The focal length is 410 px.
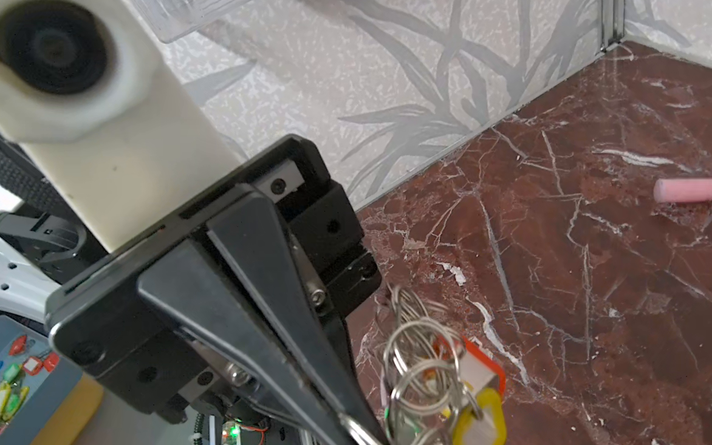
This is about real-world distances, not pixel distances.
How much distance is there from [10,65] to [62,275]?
0.187 meters

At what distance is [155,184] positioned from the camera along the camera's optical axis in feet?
0.448

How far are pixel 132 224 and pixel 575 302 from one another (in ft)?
1.428

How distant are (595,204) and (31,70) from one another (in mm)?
552

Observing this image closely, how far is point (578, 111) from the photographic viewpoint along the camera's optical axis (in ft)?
2.046

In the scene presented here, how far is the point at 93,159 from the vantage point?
0.121m

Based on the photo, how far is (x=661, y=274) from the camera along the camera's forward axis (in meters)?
0.405

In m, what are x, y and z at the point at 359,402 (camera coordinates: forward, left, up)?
(0.095, -0.001, -0.040)

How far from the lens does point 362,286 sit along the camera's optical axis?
17.7 centimetres

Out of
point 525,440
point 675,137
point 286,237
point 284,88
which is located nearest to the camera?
point 286,237

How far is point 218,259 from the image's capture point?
13.0cm

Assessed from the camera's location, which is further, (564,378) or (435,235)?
(435,235)

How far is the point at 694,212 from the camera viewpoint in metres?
0.432

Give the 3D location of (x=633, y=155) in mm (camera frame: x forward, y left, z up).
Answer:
(523, -375, 84)

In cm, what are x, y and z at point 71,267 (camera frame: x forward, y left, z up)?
(23.6, 15.0, -2.4)

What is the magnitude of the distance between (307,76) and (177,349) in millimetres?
573

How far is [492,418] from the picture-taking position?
117 mm

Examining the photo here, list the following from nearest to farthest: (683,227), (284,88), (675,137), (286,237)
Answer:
1. (286,237)
2. (683,227)
3. (675,137)
4. (284,88)

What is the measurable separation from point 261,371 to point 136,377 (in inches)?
2.56

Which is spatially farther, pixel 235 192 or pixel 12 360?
pixel 12 360

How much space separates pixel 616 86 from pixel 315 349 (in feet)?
2.327

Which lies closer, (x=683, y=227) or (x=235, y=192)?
(x=235, y=192)

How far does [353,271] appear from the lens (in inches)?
6.81
